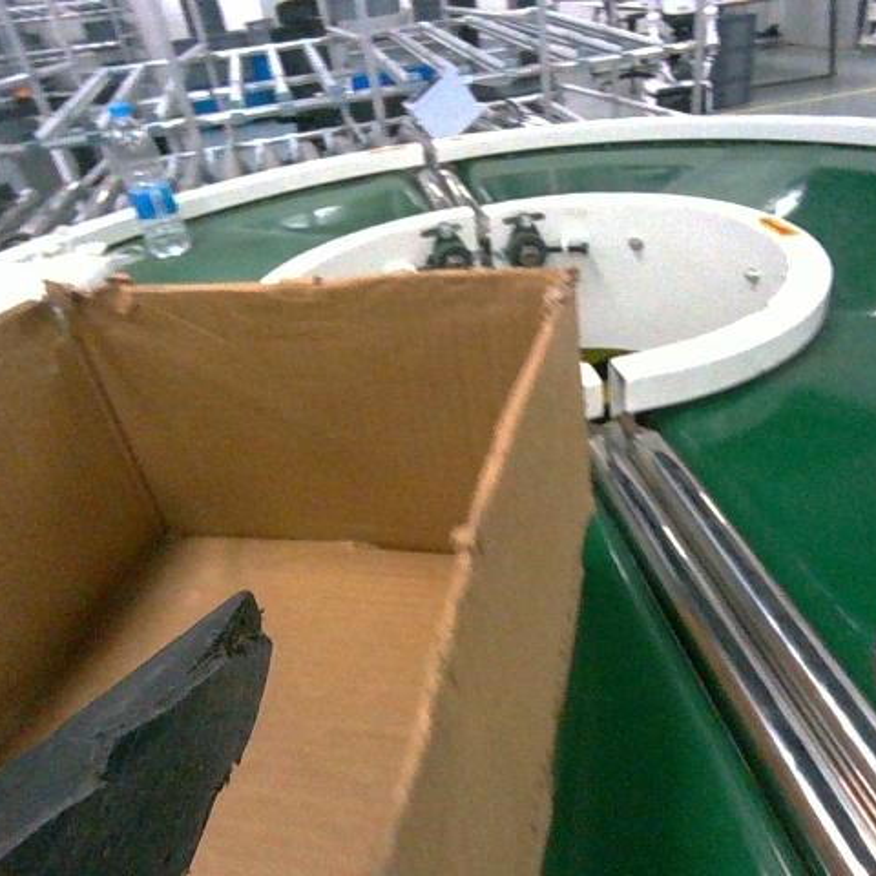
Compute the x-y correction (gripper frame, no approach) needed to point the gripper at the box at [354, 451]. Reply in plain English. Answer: The in-plane displacement from the gripper axis to the box at [354, 451] amounts to 4.0 inches to the left and 6.0 inches down.
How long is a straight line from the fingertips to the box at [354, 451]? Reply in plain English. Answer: From the end effector fingertips to the box at [354, 451] it is 14.1 inches.
